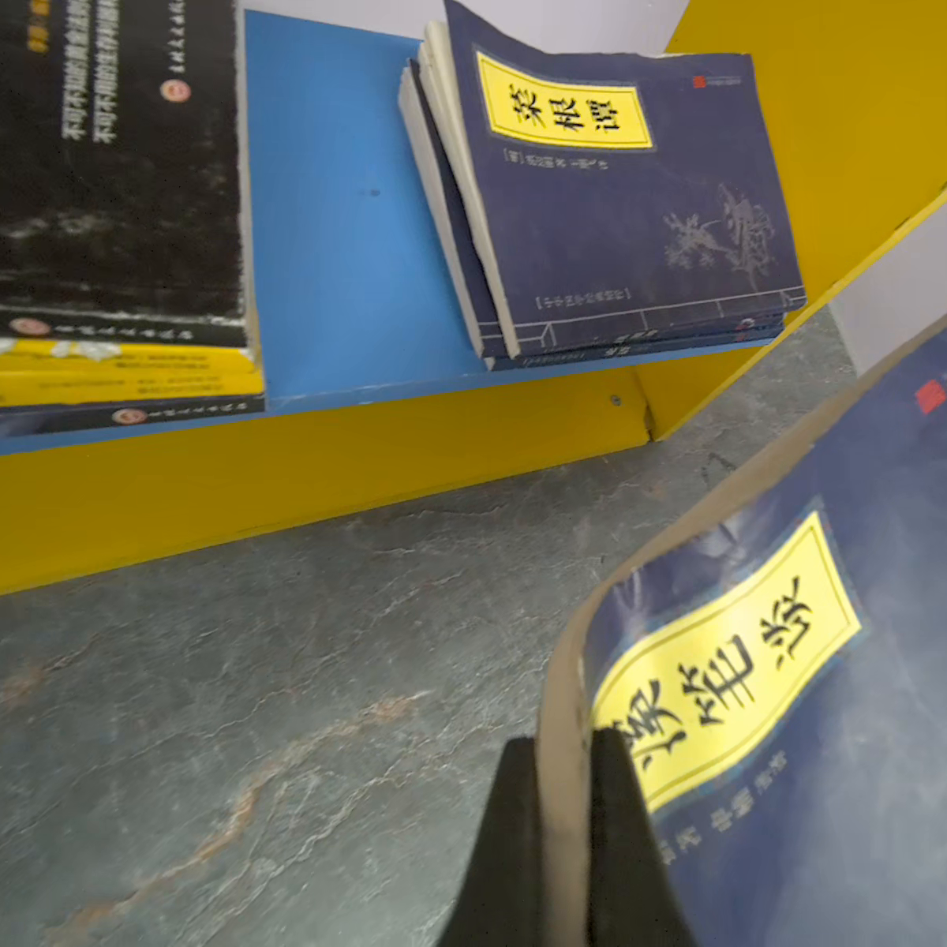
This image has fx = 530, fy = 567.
> In a nearest-first ordering of the yellow label seen at column 696, row 695 and the navy book seen at column 612, row 199 by distance from the camera, would placing the navy book seen at column 612, row 199 second be wrong or correct?
correct
> Was the camera aimed too far right to have the yellow label seen at column 696, row 695 centred?
no
> If a printed copy of the photo were rotated by 180 degrees once, where would the yellow label seen at column 696, row 695 be, right or left?
left
